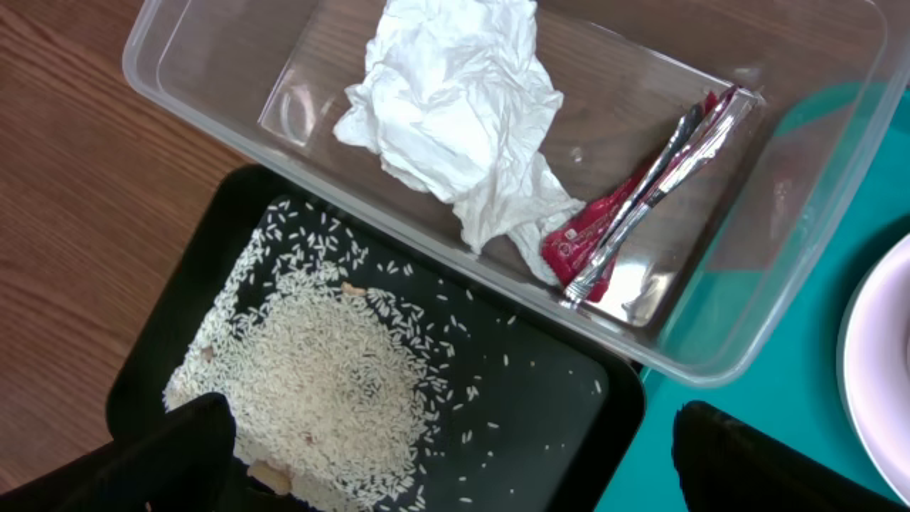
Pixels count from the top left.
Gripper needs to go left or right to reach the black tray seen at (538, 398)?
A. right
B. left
A
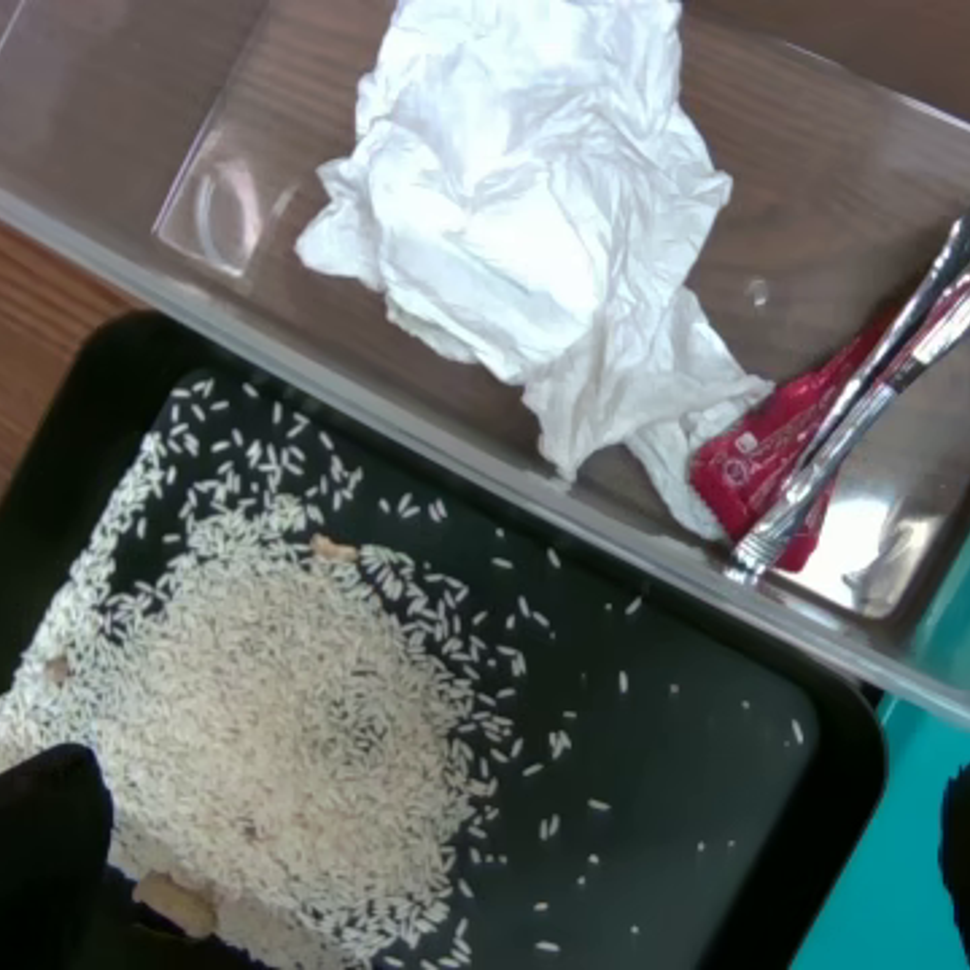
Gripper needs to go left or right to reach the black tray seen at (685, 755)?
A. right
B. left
A
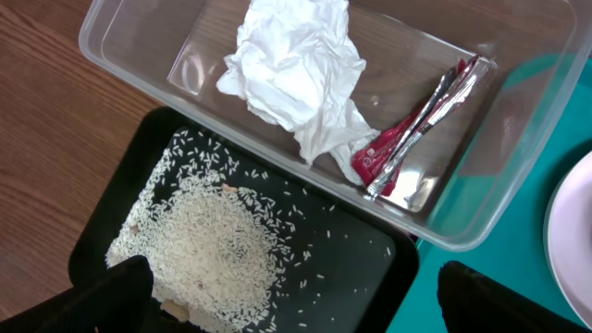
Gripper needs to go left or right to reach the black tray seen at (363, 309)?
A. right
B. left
A
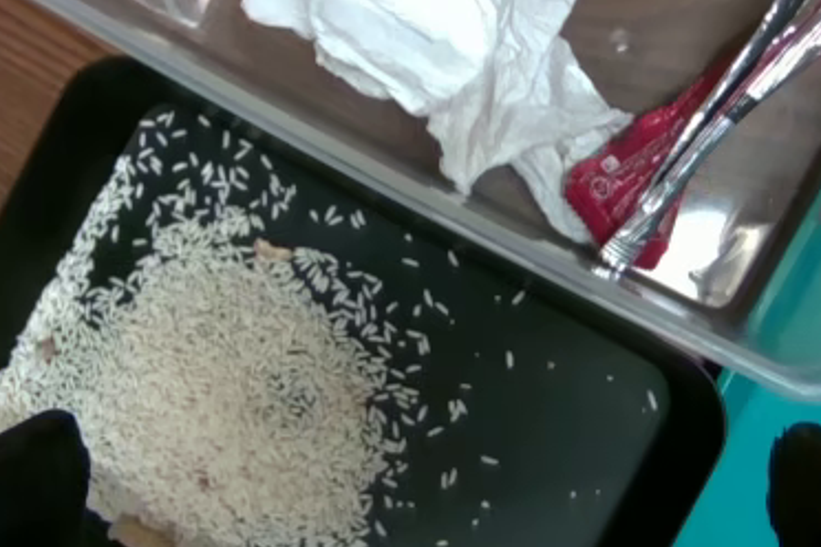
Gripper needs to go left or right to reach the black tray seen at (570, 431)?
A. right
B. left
A
